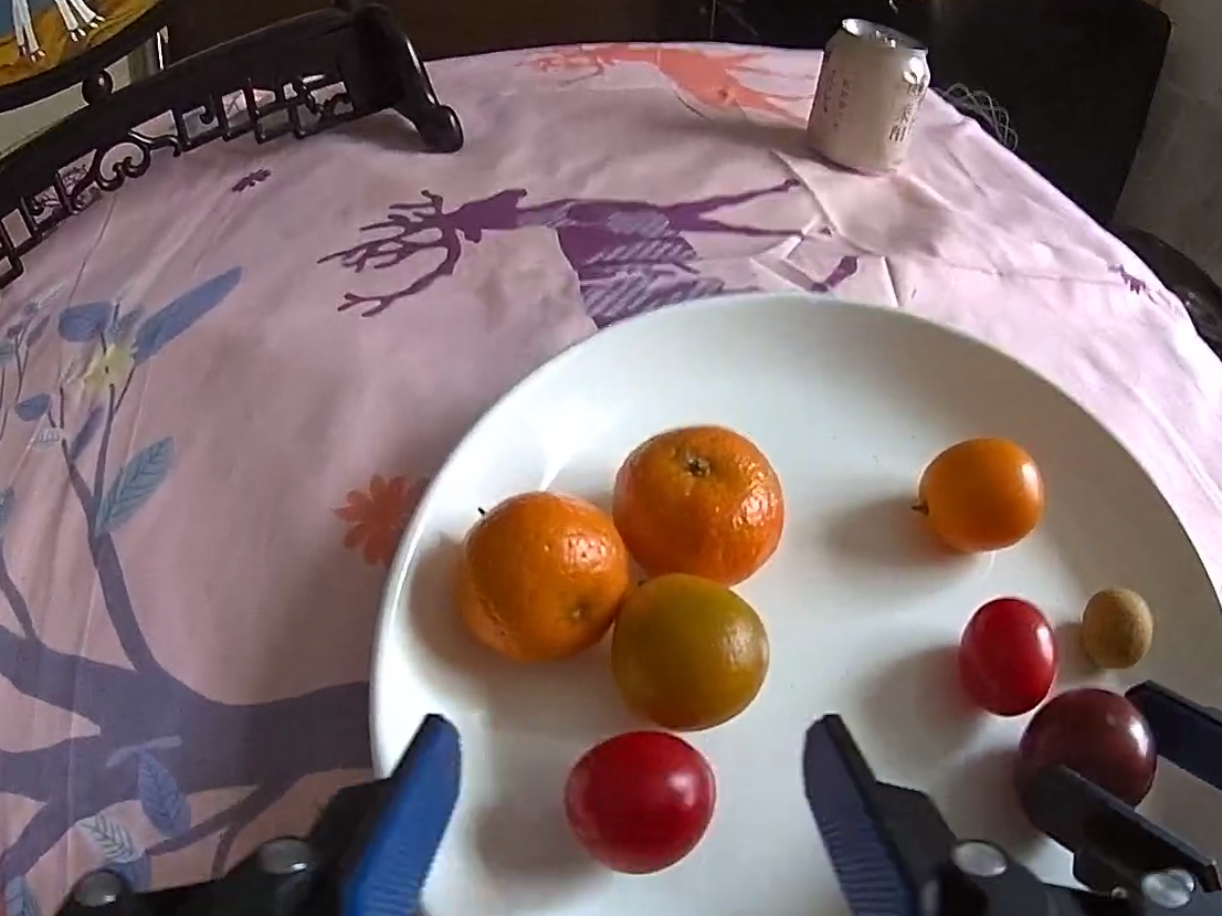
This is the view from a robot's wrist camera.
Q: How far from the camera would you say the red tomato at pixel x=643, y=788 is? Roughly is fine.
A: approx. 0.13 m
Q: check: width of the mandarin at pixel x=546, y=564 < 0.087 m?
A: yep
Q: What's the distance from my viewpoint to the mandarin at pixel x=546, y=564? Roughly is fine.
A: approx. 0.15 m
Q: Calculate the distance from the mandarin at pixel x=546, y=564 to the red tomato at pixel x=643, y=788. Roughly is fine.
A: approx. 0.05 m
